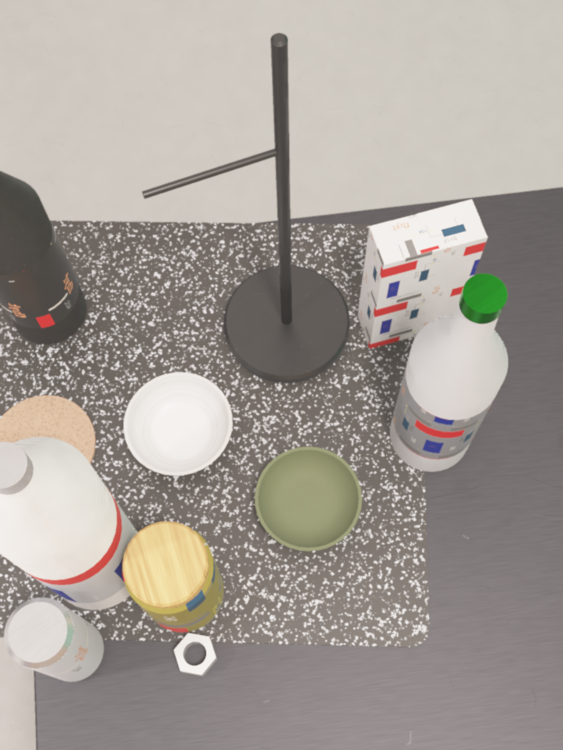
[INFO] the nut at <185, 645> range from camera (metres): 0.86
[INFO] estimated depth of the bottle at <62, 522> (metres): 0.66
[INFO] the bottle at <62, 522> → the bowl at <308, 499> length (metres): 0.31
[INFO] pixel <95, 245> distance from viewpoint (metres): 1.02
